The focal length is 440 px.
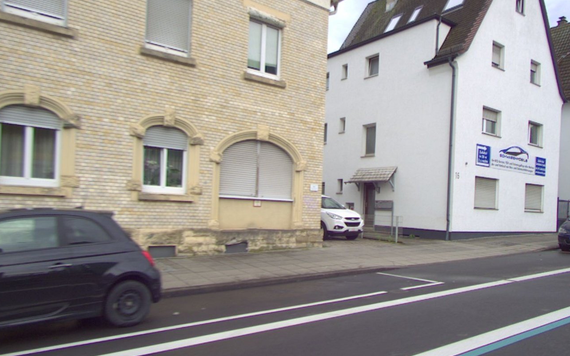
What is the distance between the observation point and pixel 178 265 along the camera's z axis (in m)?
9.71

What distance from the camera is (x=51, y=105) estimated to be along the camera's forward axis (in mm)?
9646

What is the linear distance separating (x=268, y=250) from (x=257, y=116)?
360 cm

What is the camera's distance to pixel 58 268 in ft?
16.9

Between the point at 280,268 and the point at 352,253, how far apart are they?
11.3ft

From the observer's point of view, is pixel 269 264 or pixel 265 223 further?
pixel 265 223

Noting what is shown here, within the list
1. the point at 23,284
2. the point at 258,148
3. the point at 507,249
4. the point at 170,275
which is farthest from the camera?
the point at 507,249

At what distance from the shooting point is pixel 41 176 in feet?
31.7

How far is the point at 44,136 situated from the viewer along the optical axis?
10021 mm

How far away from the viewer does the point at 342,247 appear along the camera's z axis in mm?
13500

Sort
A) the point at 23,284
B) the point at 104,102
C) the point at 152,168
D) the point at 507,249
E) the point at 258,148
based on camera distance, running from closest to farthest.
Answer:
the point at 23,284 → the point at 104,102 → the point at 152,168 → the point at 258,148 → the point at 507,249

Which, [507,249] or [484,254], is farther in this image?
[507,249]

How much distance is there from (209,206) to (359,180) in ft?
36.0

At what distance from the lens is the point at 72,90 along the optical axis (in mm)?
9834

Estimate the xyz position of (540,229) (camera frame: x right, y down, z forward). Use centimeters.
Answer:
(1286, 251, 2156)

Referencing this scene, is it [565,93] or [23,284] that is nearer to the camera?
[23,284]

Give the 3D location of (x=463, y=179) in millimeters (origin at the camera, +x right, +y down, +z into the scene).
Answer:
(7321, 76, 17809)

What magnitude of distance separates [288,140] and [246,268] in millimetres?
4503

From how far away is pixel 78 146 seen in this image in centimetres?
985

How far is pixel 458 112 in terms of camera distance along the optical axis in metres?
17.6

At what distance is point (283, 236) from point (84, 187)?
5.39 metres

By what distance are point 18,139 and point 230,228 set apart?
204 inches

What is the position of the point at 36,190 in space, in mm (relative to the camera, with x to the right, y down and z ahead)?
(-5092, 259, 9279)
